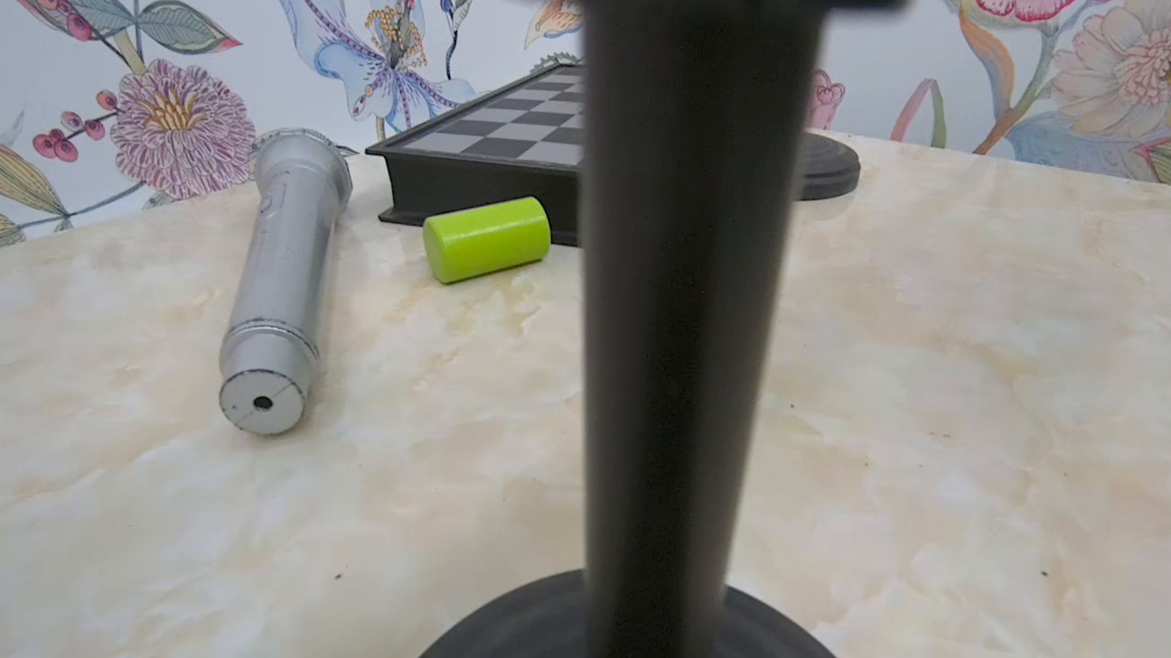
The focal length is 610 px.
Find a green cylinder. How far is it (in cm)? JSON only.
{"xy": [486, 237], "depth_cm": 30.1}
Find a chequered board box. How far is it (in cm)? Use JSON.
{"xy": [502, 129], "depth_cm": 39.3}
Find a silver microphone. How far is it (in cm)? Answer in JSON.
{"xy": [281, 261], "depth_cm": 25.2}
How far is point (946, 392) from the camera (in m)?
0.239
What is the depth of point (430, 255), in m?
0.305
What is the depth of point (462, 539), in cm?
17.8
